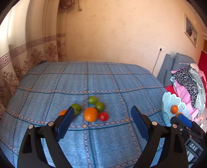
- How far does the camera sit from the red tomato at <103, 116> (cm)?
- Around 20.3 centimeters.
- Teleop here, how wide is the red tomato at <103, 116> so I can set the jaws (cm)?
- Maybe 2.8 centimeters.
